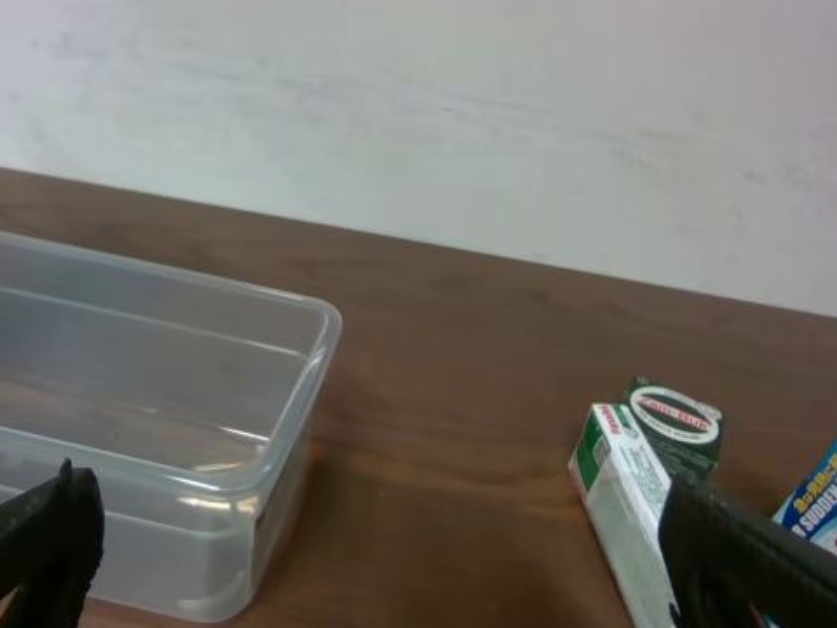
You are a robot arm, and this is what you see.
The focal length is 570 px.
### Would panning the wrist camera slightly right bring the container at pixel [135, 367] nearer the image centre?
No

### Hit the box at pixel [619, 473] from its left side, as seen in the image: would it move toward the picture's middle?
No

